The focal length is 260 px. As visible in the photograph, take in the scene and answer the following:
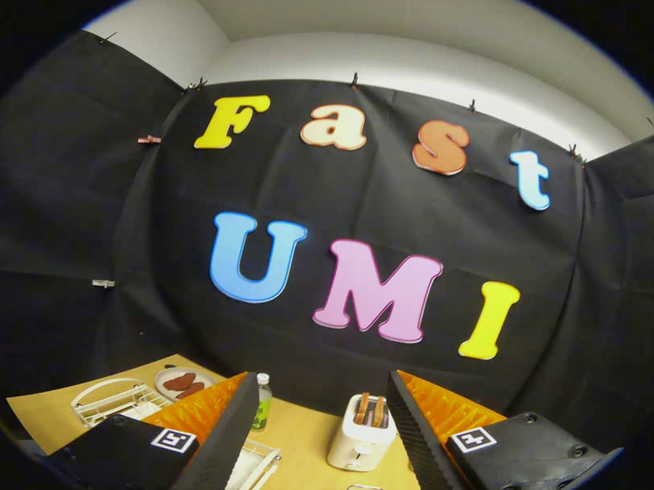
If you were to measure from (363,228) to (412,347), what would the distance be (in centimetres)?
44.1

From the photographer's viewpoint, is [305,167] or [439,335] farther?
[305,167]

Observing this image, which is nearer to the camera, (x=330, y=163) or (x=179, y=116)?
(x=330, y=163)

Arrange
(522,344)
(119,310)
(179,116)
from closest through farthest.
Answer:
(522,344), (119,310), (179,116)

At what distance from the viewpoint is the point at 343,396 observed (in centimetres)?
70.8

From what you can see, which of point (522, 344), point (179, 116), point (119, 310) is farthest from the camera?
point (179, 116)

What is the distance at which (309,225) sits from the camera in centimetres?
81.9

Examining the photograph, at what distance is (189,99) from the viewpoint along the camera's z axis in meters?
1.029

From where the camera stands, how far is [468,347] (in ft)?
2.276

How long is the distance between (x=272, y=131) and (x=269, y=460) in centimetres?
112.0

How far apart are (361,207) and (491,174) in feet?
1.629

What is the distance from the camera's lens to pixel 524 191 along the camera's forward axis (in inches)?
29.36

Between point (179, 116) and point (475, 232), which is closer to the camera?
point (475, 232)

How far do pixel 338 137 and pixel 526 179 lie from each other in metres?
0.715

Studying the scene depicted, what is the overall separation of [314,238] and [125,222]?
0.827 meters

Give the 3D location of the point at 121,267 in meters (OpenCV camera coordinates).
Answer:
(-0.859, 0.079, 0.864)

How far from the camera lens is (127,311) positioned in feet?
2.823

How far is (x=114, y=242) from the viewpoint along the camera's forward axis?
85.9 centimetres

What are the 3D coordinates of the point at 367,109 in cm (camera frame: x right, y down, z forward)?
(15.0, -59.2, 87.3)

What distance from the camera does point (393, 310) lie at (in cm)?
74.0

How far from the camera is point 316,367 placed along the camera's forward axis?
2.414ft

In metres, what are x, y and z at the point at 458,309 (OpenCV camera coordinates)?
(0.403, 0.217, 0.717)

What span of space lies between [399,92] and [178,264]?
1.143 metres
